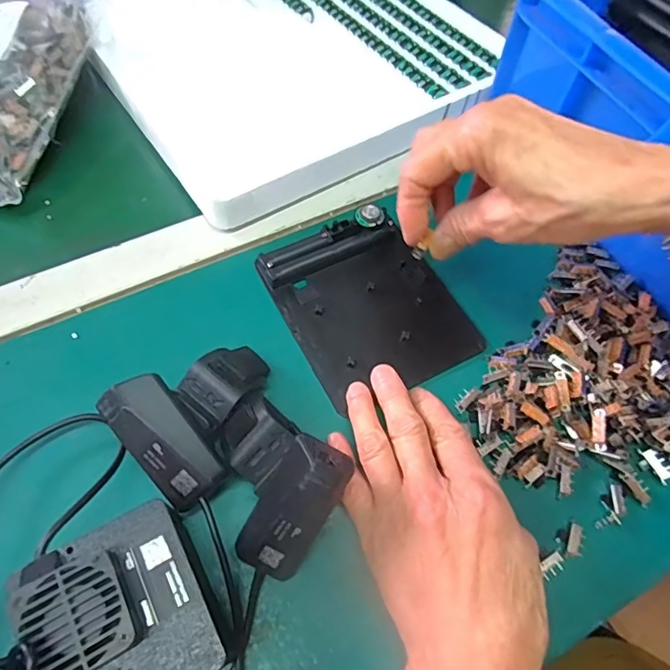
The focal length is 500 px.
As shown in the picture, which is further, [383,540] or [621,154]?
[383,540]

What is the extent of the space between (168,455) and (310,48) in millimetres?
387

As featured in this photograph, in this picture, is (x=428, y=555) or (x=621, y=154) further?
(x=428, y=555)

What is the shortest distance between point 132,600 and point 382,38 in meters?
0.478

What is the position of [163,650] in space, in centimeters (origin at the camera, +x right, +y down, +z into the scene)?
(-6.9, 12.7, 20.2)

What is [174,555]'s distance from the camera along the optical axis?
0.220 metres

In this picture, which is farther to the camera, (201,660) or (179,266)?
(179,266)

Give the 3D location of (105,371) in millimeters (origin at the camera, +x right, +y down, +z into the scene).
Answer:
(-143, 22, 308)

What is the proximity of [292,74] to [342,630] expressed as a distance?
1.374 ft

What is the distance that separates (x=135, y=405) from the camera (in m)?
0.246

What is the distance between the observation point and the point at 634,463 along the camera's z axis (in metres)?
0.300

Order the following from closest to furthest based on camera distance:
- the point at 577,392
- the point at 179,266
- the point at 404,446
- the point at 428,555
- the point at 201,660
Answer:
the point at 201,660 < the point at 428,555 < the point at 404,446 < the point at 577,392 < the point at 179,266

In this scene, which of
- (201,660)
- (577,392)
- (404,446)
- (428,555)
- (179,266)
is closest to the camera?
(201,660)

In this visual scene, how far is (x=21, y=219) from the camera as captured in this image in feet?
1.180

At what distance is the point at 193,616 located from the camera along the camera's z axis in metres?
0.209

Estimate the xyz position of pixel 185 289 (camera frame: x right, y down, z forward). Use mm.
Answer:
(-103, -32, 341)

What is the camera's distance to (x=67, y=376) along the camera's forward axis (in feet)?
0.991

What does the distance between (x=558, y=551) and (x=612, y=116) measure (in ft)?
0.851

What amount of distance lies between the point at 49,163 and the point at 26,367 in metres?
0.182

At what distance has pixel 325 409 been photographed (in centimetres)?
30.4

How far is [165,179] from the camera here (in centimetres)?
38.3

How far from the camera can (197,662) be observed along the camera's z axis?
201 mm

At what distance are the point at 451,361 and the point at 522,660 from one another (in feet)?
0.538
